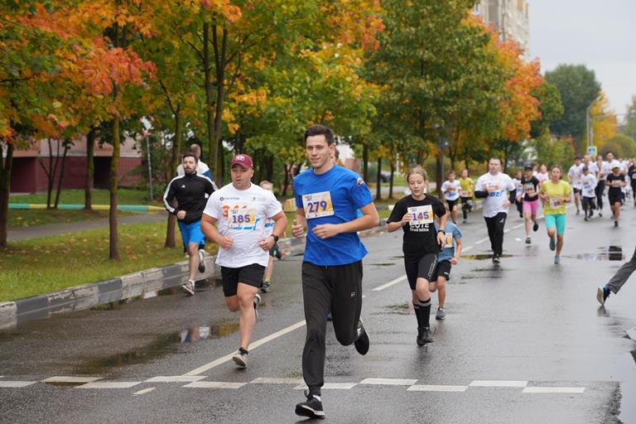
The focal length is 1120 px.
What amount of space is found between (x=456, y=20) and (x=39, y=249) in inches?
994

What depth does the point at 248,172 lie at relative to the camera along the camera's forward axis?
9.91 m

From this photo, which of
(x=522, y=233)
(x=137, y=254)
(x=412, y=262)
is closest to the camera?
(x=412, y=262)

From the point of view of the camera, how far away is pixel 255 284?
9.80 m

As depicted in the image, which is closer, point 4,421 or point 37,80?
point 4,421

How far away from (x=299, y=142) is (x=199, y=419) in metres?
34.5

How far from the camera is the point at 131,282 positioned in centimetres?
1652

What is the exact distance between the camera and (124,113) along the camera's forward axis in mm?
20203

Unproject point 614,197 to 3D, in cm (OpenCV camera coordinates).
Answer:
(791, -39, 2986)

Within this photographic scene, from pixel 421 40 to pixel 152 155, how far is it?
1156cm

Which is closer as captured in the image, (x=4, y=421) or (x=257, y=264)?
(x=4, y=421)

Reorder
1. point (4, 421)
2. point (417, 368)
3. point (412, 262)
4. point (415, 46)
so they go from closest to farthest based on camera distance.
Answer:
point (4, 421)
point (417, 368)
point (412, 262)
point (415, 46)

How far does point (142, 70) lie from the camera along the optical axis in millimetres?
20344

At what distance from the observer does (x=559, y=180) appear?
1973 centimetres

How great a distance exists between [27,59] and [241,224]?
673 centimetres

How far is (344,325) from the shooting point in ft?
26.2

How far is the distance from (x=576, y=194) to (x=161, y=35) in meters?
19.6

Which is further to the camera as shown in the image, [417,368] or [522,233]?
[522,233]

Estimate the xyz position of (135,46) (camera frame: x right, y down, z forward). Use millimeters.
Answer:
(-3537, -3201, 21656)

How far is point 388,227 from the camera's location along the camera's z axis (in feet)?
35.9

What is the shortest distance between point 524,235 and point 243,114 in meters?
13.3

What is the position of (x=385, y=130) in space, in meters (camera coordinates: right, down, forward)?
(2.67, -3.23, 44.28)

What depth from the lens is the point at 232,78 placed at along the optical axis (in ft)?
85.8
